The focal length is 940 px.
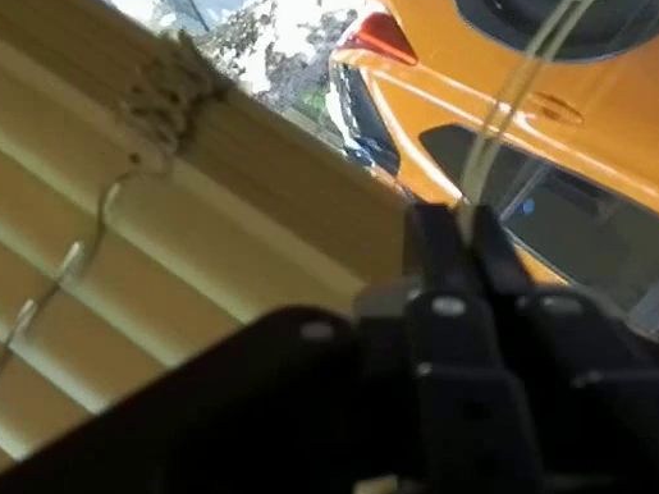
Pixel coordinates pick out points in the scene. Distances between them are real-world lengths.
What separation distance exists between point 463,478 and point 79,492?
37mm

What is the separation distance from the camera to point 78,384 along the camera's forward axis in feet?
0.745

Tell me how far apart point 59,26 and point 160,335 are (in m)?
0.085

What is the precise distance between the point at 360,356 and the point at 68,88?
0.143 metres

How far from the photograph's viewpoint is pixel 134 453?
0.321 ft

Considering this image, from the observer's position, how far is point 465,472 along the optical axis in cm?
9.1

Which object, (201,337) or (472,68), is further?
(472,68)

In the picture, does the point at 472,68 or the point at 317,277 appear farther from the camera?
the point at 472,68

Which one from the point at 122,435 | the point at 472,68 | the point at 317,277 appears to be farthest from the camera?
the point at 472,68

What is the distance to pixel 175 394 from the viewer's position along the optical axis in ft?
0.353

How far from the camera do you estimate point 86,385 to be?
0.227 m

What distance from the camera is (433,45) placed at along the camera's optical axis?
347.1 centimetres

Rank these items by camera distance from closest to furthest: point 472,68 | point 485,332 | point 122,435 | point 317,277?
point 122,435 < point 485,332 < point 317,277 < point 472,68

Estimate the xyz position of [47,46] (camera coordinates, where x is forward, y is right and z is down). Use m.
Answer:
(0.238, -0.074, -0.052)

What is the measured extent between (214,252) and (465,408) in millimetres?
137

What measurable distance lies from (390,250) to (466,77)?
3.310 meters

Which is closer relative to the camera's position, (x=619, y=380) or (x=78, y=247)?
(x=619, y=380)

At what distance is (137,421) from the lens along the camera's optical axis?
0.102 metres

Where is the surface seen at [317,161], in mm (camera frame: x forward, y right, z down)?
(232, -3, -21)

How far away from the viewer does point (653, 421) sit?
0.328 ft

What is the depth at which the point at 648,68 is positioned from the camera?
357.6 cm

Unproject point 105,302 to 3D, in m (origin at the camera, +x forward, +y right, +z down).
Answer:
(0.230, -0.055, 0.014)

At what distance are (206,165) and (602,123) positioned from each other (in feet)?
11.289
